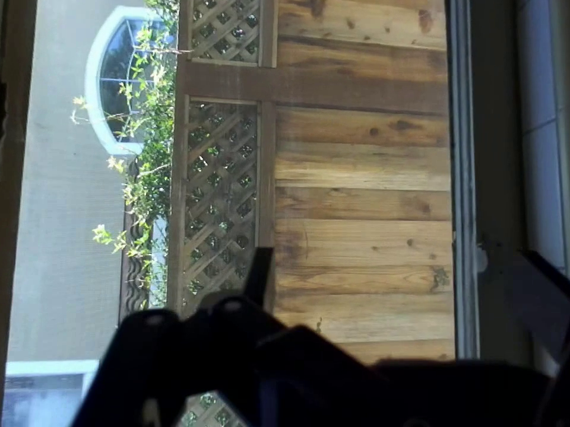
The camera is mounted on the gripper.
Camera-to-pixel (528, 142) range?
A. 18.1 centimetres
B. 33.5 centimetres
B. 33.5 centimetres
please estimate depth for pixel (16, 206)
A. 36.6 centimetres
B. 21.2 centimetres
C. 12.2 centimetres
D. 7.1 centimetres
A. 36.6 centimetres
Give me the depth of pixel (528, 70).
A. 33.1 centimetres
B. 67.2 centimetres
A. 33.1 centimetres
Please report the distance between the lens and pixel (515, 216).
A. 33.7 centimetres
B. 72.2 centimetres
A. 33.7 centimetres
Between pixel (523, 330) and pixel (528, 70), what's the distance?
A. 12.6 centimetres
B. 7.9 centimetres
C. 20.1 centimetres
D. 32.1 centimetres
C. 20.1 centimetres
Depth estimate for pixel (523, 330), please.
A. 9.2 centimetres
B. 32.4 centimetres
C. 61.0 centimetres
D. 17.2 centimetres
B. 32.4 centimetres
